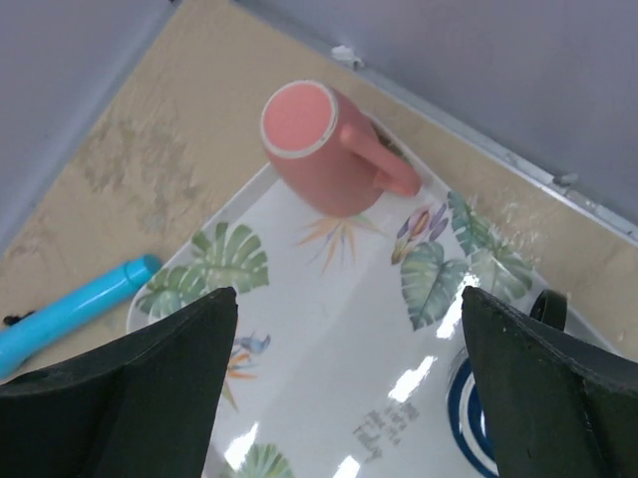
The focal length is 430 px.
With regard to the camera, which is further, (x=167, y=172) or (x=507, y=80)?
(x=167, y=172)

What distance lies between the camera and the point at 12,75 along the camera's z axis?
0.446 metres

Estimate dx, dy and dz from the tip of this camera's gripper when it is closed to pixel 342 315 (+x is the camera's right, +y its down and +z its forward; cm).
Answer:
(1.1, 3.4, 20.3)

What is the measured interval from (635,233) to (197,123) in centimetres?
40.4

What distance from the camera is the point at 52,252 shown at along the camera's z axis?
0.487 metres

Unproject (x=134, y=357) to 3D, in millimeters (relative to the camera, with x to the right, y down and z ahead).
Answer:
(-37, 24, 88)

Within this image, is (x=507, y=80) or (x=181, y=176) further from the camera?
(x=181, y=176)

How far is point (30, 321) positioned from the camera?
0.435 m

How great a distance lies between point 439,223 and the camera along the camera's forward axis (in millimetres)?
340

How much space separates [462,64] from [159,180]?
1.011 feet

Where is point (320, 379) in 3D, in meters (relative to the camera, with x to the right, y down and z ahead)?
(0.002, 0.113, 0.347)

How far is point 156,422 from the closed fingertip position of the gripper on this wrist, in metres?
0.071

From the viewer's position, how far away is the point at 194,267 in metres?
0.412

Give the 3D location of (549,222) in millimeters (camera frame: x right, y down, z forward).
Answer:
(175, -12, 315)

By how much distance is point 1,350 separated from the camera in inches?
17.07

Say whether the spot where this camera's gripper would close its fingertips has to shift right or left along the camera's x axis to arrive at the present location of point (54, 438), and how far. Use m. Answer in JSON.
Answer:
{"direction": "left", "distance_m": 0.046}

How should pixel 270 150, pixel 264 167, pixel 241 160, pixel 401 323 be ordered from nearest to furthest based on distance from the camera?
pixel 270 150 < pixel 401 323 < pixel 264 167 < pixel 241 160

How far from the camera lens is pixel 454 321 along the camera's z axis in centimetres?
32.0

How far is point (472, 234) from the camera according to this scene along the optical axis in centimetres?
32.9

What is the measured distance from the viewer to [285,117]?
28.8 cm

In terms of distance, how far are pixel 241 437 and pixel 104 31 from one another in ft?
1.443

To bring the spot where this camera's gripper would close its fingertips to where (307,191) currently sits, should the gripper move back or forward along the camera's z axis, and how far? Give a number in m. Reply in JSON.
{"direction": "forward", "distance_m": 0.171}

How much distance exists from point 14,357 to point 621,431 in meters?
0.513

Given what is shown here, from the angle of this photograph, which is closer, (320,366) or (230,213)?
(320,366)

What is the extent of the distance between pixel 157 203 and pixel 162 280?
83 millimetres

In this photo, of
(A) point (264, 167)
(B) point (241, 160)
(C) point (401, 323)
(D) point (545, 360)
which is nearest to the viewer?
(D) point (545, 360)

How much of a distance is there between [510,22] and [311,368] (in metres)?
0.280
